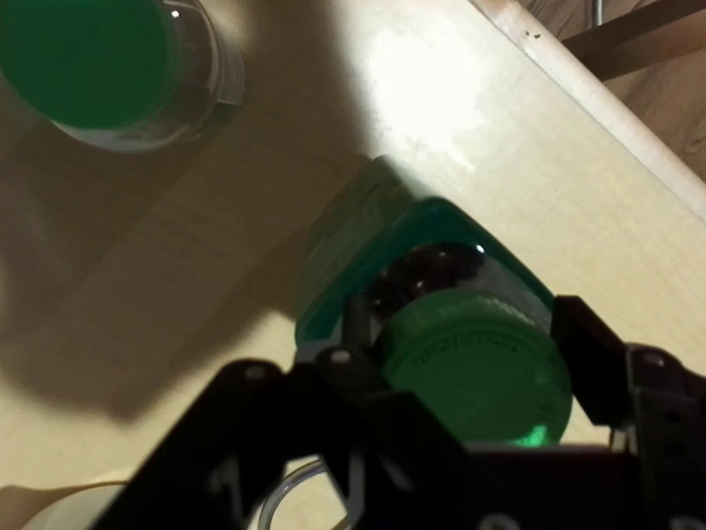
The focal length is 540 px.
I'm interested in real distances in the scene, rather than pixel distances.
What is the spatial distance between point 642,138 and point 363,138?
20.2 centimetres

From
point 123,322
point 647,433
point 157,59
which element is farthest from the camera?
point 123,322

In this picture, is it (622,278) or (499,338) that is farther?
(622,278)

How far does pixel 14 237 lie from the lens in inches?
13.95

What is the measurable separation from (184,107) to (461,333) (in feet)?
0.476

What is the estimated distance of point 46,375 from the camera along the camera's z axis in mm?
381

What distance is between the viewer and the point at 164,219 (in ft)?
1.186

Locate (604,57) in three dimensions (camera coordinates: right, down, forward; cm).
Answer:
(19.6, -16.2, 41.9)

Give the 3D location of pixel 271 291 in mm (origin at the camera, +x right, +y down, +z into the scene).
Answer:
(-57, 19, 382)

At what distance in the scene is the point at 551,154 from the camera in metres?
0.378

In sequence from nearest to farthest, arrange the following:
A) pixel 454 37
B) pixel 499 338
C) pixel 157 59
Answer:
1. pixel 499 338
2. pixel 157 59
3. pixel 454 37

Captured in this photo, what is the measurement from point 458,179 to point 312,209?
10.4 cm

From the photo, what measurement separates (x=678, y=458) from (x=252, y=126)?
1.037ft

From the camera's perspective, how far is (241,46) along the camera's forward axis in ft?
1.110

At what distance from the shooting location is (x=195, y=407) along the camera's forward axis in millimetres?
104

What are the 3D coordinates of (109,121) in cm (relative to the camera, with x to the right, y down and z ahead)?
(-8.3, -4.9, 18.7)

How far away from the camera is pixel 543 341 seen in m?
0.137

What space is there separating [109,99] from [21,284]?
0.237 meters

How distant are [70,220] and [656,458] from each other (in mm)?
362

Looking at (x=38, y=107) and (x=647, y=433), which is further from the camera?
(x=38, y=107)

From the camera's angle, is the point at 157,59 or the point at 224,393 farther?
the point at 157,59

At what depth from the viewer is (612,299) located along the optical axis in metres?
0.415

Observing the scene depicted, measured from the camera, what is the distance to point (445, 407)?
0.452 feet
